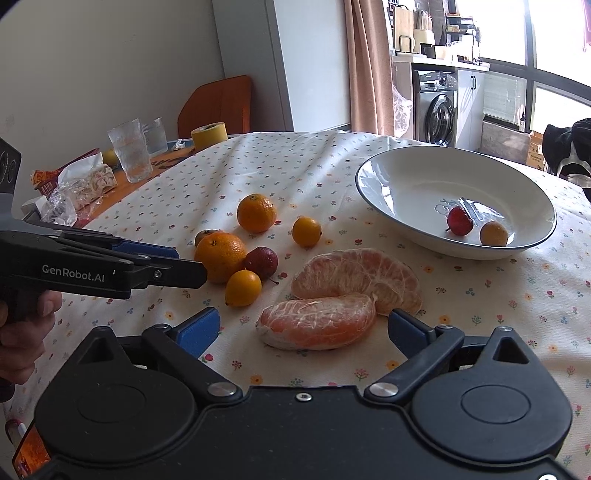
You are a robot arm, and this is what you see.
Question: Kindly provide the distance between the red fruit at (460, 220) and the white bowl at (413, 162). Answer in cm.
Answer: 12.2

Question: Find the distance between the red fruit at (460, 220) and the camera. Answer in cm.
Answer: 20.7

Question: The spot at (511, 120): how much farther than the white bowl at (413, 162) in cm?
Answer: 155.5

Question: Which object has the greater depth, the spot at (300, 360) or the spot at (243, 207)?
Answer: spot at (243, 207)

